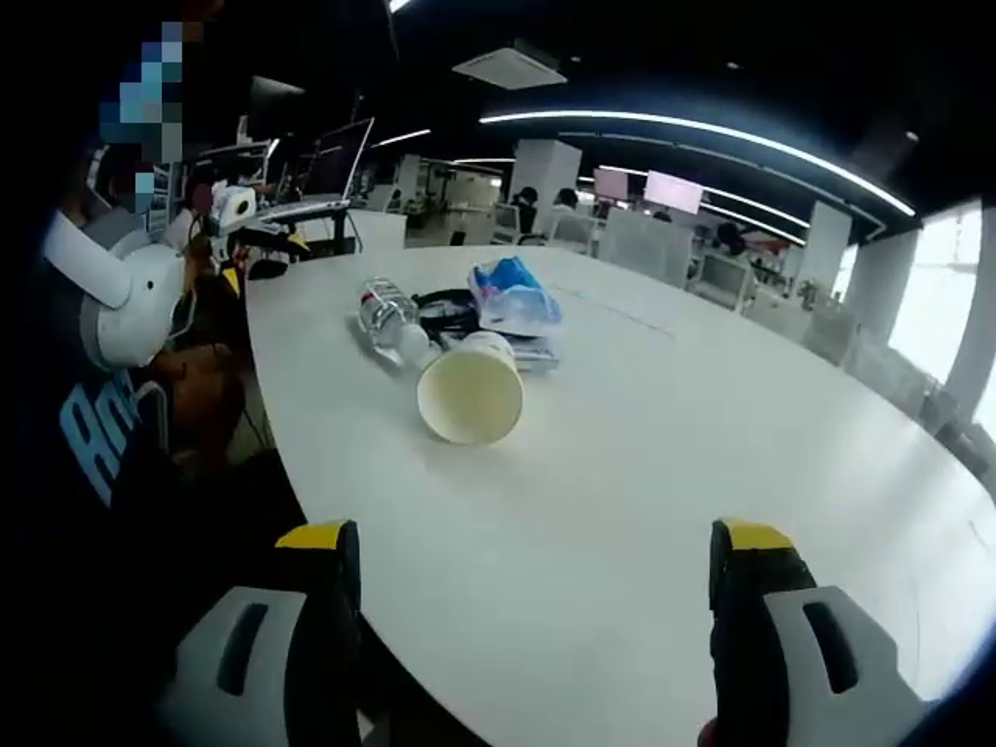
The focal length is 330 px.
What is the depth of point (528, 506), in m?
0.202
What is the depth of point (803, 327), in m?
1.945
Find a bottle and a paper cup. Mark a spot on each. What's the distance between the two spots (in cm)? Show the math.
Bottle: at (389, 312), depth: about 30.6 cm
Paper cup: at (472, 385), depth: about 21.8 cm
Difference across the image: about 12.5 cm
Depth difference = 30.6 - 21.8 = 8.8 cm
Total distance = sqrt(difference across the image^2 + depth difference^2) = sqrt(12.5^2 + 8.8^2) = 15.3 cm
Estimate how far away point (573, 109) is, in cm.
322.2
